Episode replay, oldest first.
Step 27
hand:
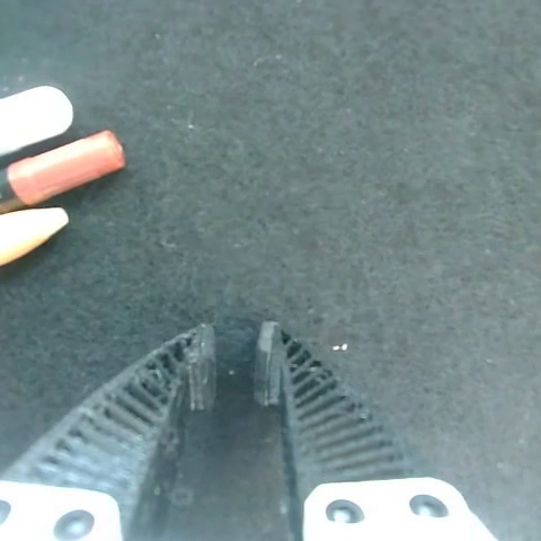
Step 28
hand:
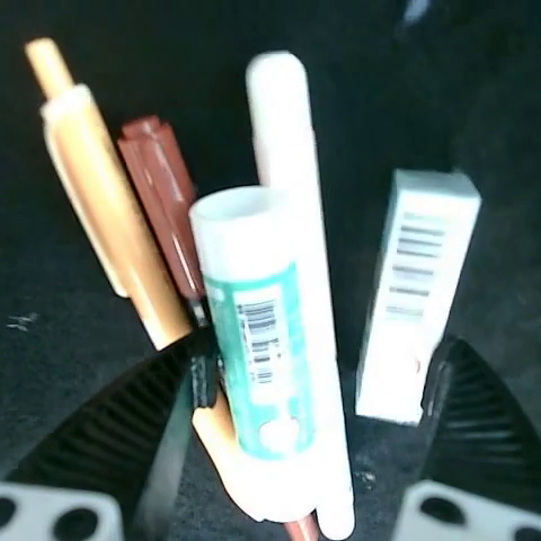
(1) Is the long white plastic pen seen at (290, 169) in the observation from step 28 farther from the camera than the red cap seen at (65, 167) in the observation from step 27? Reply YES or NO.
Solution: NO
